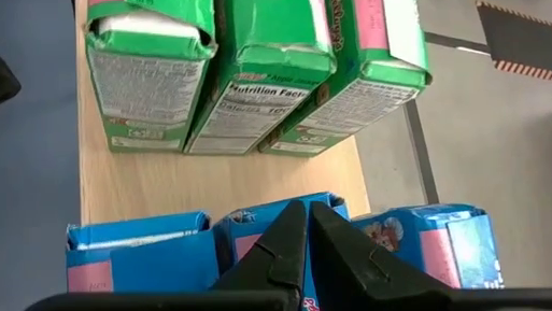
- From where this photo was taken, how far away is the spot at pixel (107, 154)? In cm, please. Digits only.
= 20.9
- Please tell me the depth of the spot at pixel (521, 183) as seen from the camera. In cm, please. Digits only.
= 188.0
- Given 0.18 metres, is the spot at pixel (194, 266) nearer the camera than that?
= yep
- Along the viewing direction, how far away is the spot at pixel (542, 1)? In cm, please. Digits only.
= 257.8
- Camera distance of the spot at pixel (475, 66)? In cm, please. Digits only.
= 202.7
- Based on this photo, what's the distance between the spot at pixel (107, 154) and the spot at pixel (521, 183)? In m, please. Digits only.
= 2.210
